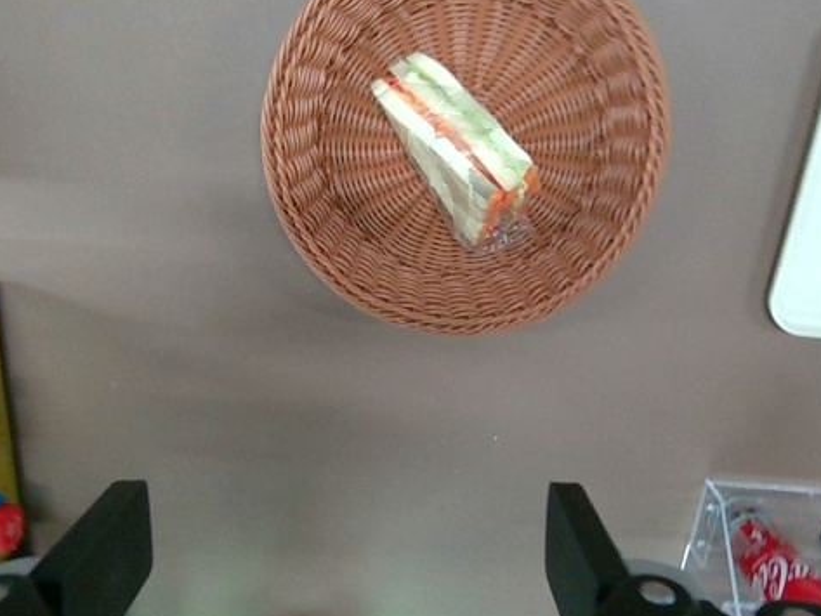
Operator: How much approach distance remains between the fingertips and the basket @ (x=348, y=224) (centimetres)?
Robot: About 39.1 centimeters.
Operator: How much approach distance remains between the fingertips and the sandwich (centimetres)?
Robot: About 28.9 centimeters.
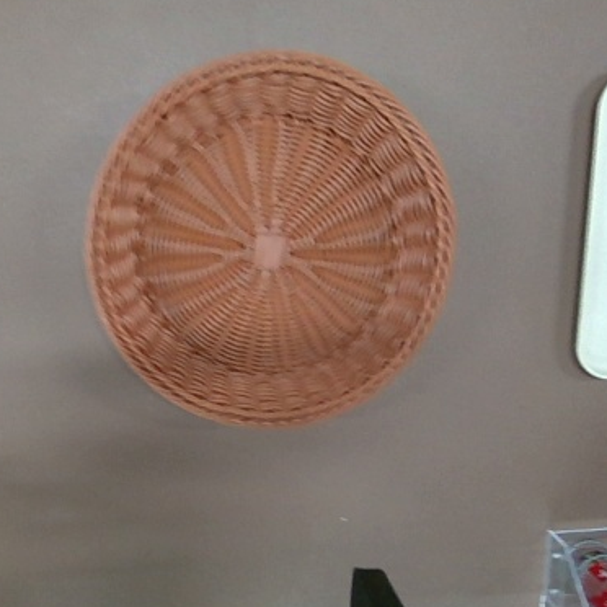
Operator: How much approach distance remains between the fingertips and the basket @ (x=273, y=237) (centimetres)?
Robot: About 40.1 centimeters.
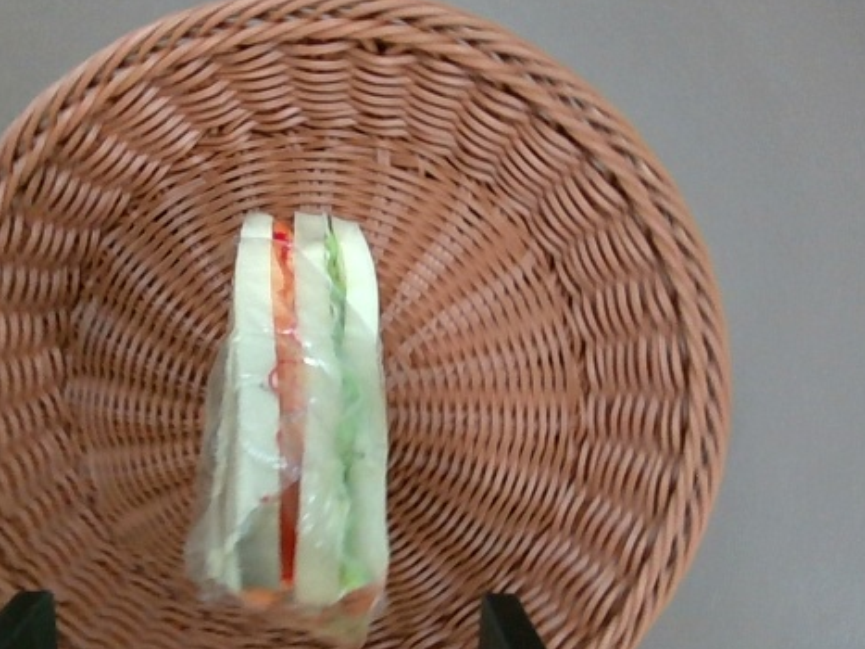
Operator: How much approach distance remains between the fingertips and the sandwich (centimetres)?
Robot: About 4.7 centimeters.
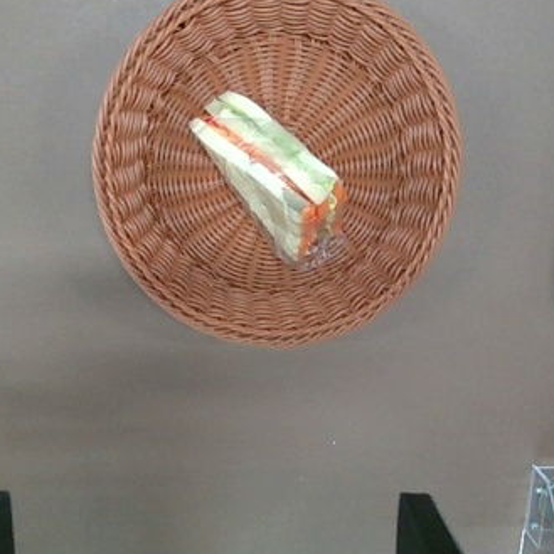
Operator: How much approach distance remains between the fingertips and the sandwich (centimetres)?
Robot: About 32.1 centimeters.
